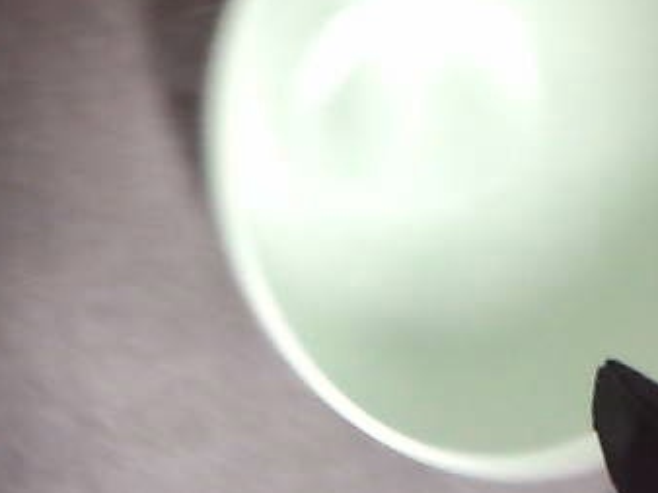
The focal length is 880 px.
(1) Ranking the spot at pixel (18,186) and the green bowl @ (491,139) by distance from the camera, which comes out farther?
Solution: The green bowl @ (491,139).
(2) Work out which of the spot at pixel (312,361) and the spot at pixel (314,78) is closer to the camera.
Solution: The spot at pixel (312,361).
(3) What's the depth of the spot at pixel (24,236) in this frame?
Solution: 0.206 meters.
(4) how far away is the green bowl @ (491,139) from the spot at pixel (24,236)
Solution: 0.124 meters.
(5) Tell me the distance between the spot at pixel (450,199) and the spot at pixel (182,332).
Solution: 0.079 meters.
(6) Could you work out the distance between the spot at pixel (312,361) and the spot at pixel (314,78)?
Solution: 0.075 meters.
